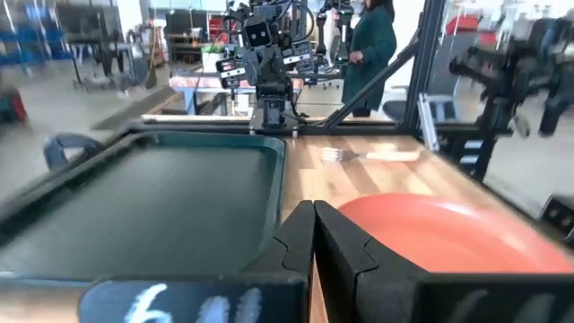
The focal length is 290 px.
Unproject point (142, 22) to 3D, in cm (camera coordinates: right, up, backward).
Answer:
(-220.4, 211.7, -431.3)

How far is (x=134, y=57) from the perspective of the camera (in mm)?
4472

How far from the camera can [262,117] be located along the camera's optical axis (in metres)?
0.78

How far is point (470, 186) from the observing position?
51.2 centimetres

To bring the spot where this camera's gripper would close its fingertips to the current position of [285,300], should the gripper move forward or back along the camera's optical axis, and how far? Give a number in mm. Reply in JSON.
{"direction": "back", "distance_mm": 74}

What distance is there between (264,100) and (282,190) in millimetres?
331

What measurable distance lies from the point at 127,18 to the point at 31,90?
1.90m

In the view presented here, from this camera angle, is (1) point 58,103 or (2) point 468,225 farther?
(1) point 58,103

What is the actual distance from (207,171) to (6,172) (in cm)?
284.3

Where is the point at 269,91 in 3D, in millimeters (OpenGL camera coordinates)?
(-48, 178, -716)

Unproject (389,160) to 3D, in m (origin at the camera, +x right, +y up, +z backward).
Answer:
(0.214, 0.009, -0.617)

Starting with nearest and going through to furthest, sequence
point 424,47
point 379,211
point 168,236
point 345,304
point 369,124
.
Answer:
point 345,304
point 168,236
point 379,211
point 424,47
point 369,124

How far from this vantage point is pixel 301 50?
0.56 m

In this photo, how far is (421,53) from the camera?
0.70 m

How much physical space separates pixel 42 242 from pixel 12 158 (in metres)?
3.20

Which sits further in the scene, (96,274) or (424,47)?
(424,47)

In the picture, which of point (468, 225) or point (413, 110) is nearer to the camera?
point (468, 225)

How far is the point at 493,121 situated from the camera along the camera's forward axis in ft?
2.53

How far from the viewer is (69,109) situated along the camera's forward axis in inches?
151.78

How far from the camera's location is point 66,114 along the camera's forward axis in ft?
12.16

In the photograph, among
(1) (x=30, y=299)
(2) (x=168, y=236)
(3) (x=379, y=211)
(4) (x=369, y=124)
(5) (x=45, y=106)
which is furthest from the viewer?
(5) (x=45, y=106)

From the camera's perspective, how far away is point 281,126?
0.75 meters

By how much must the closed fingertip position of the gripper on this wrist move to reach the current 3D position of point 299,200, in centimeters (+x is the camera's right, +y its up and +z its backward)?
(0.6, -3.8, -35.1)

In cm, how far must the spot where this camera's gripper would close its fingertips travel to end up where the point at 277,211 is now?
30.6

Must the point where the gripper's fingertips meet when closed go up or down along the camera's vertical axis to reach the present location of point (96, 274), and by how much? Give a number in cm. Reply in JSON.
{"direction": "down", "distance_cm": 9.9}

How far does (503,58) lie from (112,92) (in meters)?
5.26

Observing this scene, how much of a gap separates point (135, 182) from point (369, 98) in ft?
1.85
